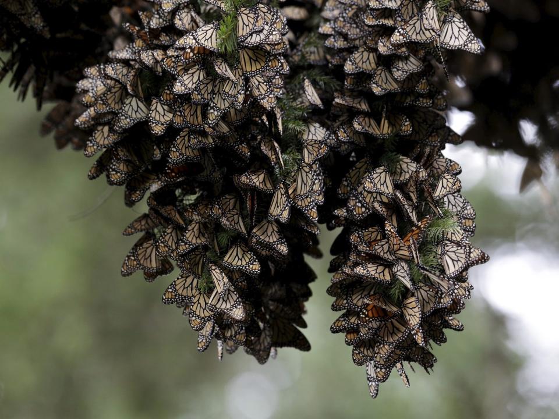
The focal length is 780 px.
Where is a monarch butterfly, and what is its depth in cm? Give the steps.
Location: (459, 257)
Edge pixels: (439, 257), (488, 256)
Apparent span = √((488 − 439)² + (257 − 256)²) = 49 px
Physical span ≈ 5.0 cm
Depth = focal length × physical span / apparent span = 780 × 5.0 / 49 = 79.6 cm
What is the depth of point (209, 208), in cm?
84.4
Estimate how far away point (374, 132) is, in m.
0.85
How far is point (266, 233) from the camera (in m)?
0.81
